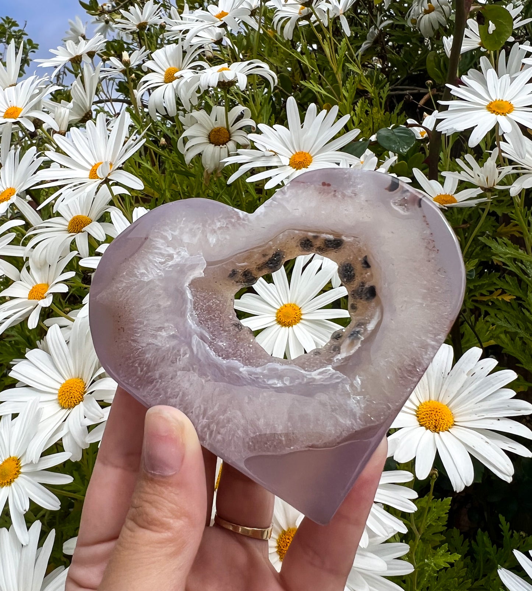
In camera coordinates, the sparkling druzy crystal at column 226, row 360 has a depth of 0.216 m.
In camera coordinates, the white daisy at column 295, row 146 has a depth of 0.318 m.
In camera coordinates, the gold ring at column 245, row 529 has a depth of 0.248 m.
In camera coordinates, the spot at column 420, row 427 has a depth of 0.255 m.
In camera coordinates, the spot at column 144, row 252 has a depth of 0.218 m.
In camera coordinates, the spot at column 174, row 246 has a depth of 0.219 m.
